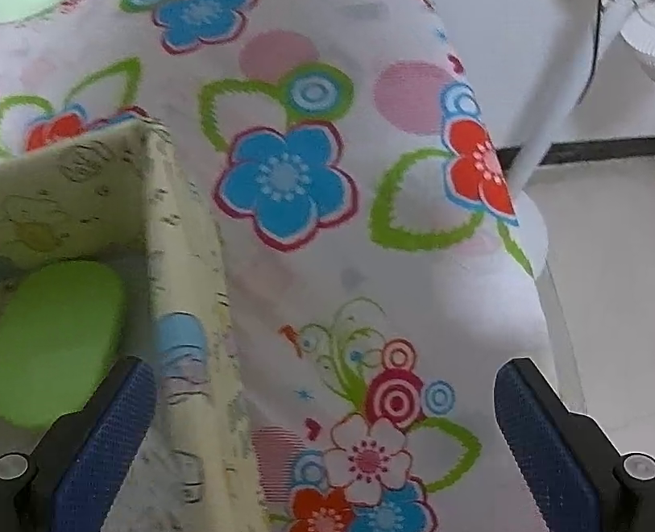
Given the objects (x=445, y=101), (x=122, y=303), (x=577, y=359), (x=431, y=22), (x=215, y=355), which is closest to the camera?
(x=215, y=355)

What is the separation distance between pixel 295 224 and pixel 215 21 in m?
0.188

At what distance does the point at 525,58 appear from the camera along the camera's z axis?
0.752 meters

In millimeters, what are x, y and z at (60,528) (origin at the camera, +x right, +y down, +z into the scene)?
(-43, 44, 64)

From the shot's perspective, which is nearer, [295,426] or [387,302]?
[295,426]

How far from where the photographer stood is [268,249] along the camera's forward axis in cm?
26.3

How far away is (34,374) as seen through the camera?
0.197m

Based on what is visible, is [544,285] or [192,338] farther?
[544,285]

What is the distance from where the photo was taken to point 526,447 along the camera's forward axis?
3.85 inches

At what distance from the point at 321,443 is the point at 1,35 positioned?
1.462 ft

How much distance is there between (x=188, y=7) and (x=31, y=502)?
14.84 inches

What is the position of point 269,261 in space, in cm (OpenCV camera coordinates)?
(-3.0, -0.2, 26.1)

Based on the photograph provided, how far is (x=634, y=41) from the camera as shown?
0.472 meters

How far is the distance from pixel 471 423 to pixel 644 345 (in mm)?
987

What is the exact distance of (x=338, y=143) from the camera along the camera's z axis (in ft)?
0.947

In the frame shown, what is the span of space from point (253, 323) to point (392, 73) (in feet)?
0.612

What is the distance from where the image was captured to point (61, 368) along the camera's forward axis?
198 mm

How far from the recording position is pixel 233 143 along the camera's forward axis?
291mm

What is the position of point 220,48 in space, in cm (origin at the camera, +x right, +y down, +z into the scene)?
(-7.7, -15.4, 32.4)

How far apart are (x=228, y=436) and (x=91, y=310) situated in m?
0.100

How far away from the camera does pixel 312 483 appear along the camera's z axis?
0.217 meters

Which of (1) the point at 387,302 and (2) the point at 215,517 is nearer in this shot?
(2) the point at 215,517

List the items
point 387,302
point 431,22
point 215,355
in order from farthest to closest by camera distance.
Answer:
point 431,22 > point 387,302 > point 215,355
